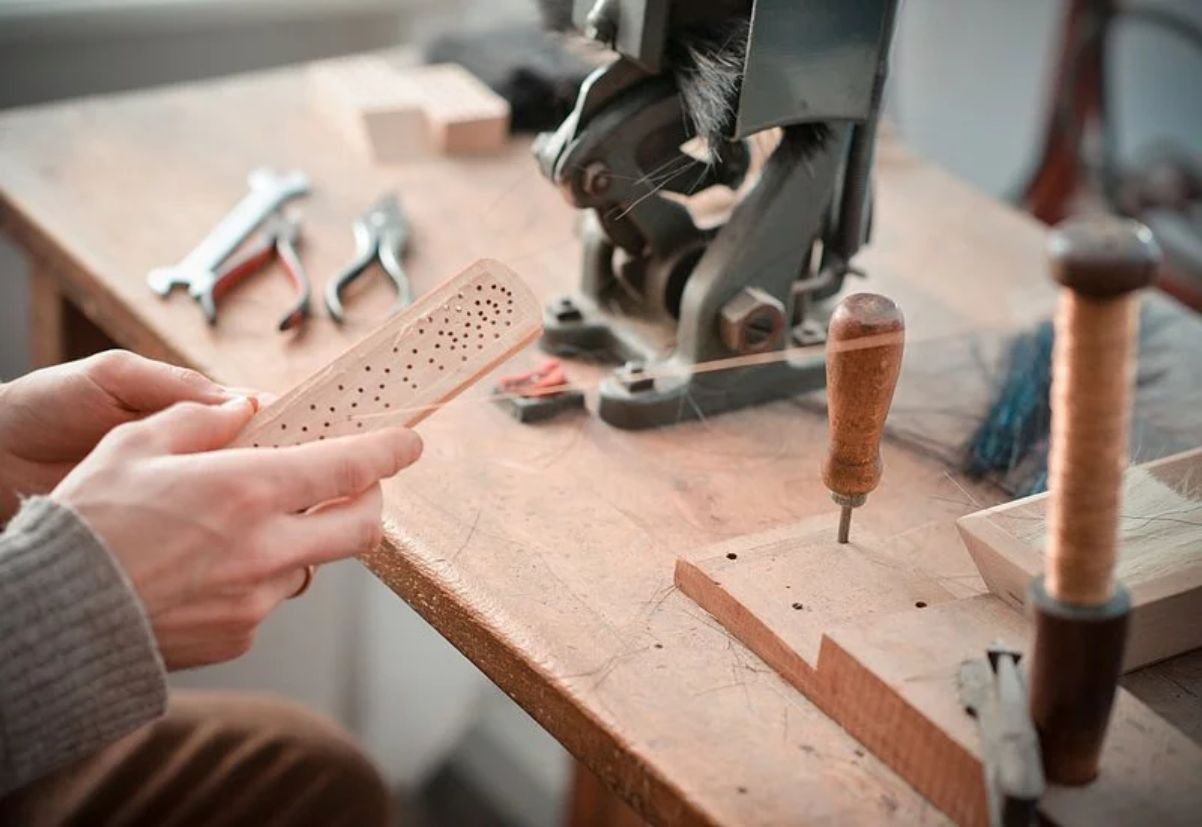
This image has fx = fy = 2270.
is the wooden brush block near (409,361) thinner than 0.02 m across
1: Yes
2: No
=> 2
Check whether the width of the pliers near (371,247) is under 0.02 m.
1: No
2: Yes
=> 1
